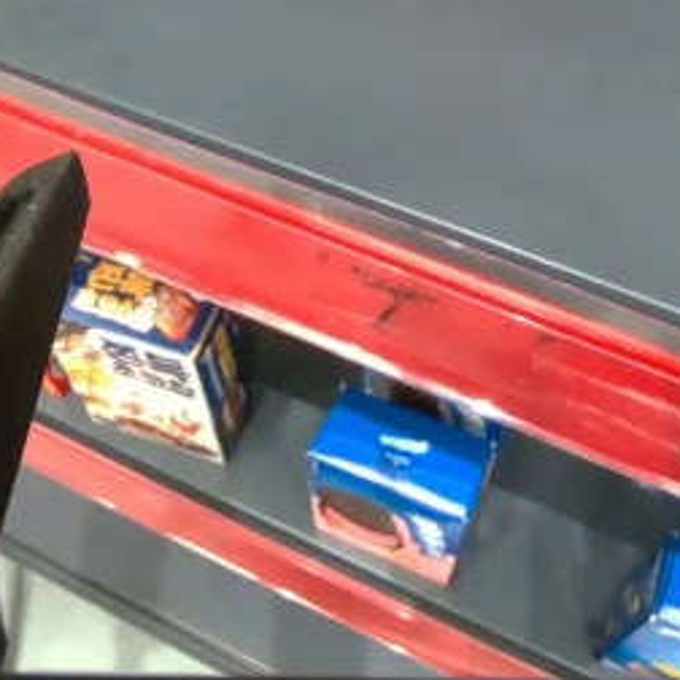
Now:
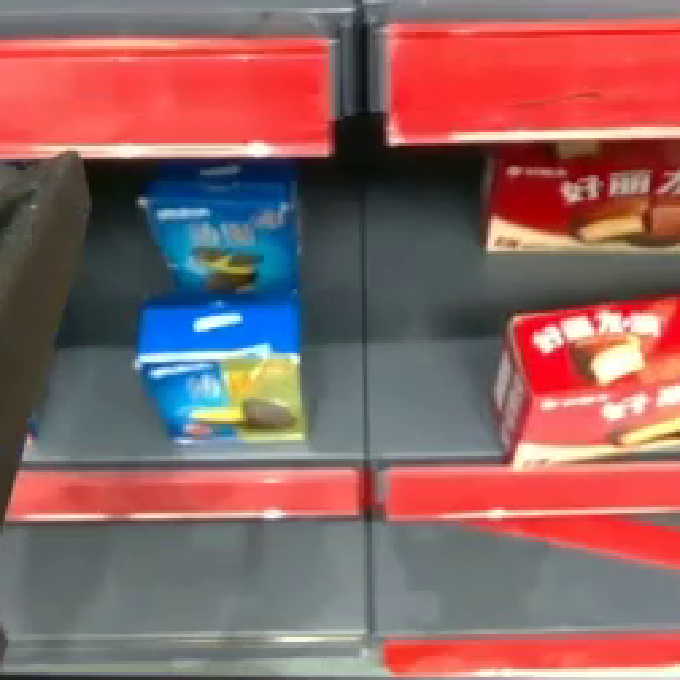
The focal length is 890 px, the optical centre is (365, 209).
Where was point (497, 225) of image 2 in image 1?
out of view
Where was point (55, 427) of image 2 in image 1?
[480, 580]
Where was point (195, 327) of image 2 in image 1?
out of view
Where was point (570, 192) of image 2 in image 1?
out of view
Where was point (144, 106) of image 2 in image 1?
out of view
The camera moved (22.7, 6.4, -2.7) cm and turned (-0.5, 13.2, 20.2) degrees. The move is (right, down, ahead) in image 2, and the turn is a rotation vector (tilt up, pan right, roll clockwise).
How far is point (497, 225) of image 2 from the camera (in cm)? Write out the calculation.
Match in image 1: out of view, so can't triangulate
Depth by eye ≈ 66.7 cm
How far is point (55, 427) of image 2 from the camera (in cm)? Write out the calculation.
Match in image 1: (480, 580)
Lens distortion: small
Without the rotation = (480, 580) rotated by (0.5, -13.2, -20.2) degrees = (395, 538)
Shift in x = 395 − 55 = 340 px
Pixels from centre = 395 − 365 = 30 px
Depth = (focal length × move right − pixels from centre × move ahead) ÷ shift = (890 × 22.7 − 30 × (-2.7)) ÷ 340 = (20203 − (-81)) ÷ 340 = 20284 ÷ 340 = 59.7 cm
